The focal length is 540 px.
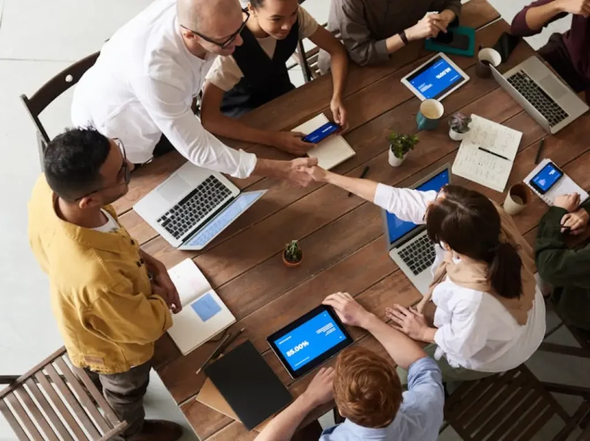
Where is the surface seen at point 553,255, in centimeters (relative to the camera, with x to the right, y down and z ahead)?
(94, 13, 197)

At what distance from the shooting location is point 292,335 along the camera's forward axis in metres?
1.89

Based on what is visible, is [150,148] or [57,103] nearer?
[150,148]

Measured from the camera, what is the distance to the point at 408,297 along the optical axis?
1.98m

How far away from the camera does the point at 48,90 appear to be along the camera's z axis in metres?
2.17

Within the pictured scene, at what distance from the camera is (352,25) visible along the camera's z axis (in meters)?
2.38

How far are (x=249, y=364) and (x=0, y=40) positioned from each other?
9.31 ft

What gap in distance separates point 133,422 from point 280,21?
167 centimetres

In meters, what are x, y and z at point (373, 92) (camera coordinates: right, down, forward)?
(0.34, -0.56, 2.36)

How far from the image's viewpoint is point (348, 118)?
2.30m

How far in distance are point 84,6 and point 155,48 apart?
7.11 feet

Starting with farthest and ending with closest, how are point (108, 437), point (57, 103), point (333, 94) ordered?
point (57, 103) > point (333, 94) > point (108, 437)

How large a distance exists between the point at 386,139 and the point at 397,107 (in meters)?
0.17

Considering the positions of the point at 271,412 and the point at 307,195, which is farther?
the point at 307,195

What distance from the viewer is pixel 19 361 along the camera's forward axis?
2.67m

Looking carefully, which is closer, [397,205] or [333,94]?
[397,205]

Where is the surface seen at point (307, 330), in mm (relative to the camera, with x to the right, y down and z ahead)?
(44, 386, 1912)

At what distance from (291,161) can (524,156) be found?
97cm

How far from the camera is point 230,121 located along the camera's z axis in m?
2.20

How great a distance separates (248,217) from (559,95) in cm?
145

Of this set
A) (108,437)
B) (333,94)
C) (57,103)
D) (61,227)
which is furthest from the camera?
(57,103)

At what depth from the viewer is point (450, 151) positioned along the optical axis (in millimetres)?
2244

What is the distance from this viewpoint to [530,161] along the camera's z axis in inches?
87.8
